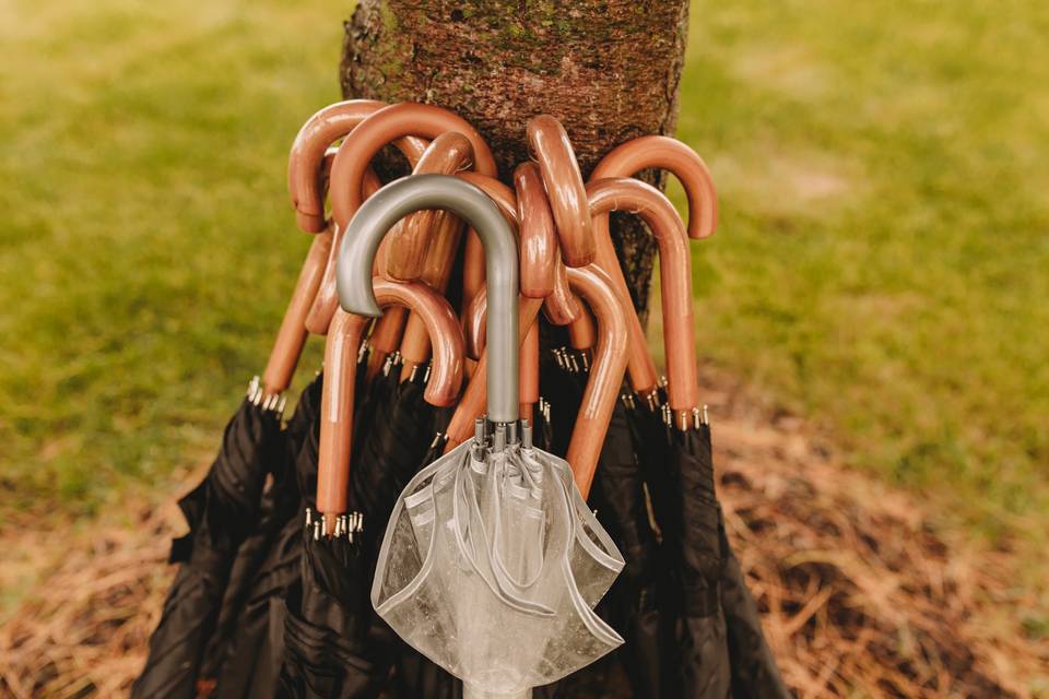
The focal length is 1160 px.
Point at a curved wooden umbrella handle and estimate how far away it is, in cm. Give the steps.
Position in the image: (348, 380)
Opposite edges: (317, 507), (433, 291)
Span in pixels = √((433 − 317)² + (507 − 291)²) = 245 px
Physical span ≈ 15.6 cm
Distance from the camera = focal length × physical span / span in pixels = 1160 × 15.6 / 245 = 73.9 cm
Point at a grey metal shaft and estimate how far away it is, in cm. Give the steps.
Position in the image: (494, 267)
Opposite edges: (380, 190), (516, 417)
Span in pixels = √((516 − 380)² + (417 − 190)²) = 265 px
Physical span ≈ 14.4 cm
Distance from the camera = focal length × physical span / span in pixels = 1160 × 14.4 / 265 = 63.0 cm
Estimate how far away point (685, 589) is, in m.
0.81
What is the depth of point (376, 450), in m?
0.77
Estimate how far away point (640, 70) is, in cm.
75.9
